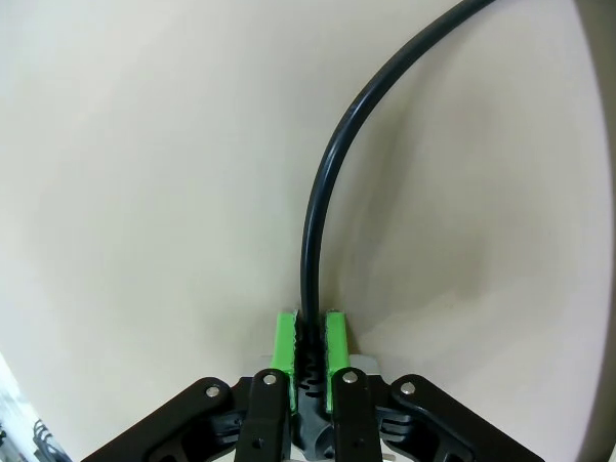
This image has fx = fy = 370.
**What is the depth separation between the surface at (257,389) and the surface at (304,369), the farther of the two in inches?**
The additional distance from the camera to the surface at (304,369), beyond the surface at (257,389), is 1.5 in.

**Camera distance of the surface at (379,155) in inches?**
The distance between the camera and the surface at (379,155) comes out to 5.3 in.

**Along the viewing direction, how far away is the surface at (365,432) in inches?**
The distance between the lens and the surface at (365,432) is 3.2 in.

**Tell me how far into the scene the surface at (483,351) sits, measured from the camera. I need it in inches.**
The image puts the surface at (483,351) at a depth of 6.0 in.

